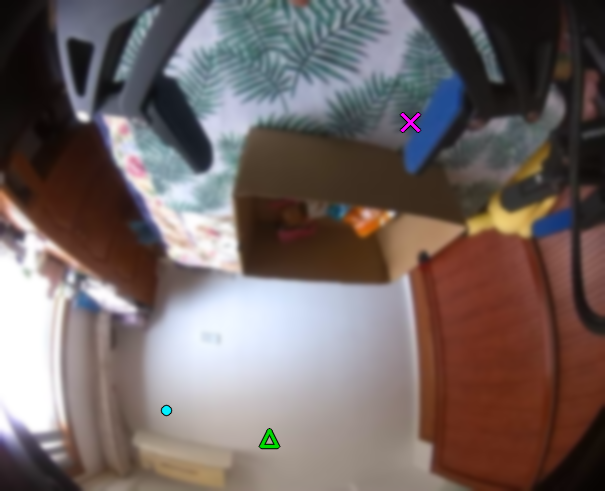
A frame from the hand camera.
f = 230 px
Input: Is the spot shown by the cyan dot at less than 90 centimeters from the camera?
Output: no
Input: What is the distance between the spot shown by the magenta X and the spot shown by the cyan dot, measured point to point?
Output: 238.2 centimeters
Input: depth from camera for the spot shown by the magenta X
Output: 26.1 centimeters
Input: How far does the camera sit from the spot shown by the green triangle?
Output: 140.6 centimeters
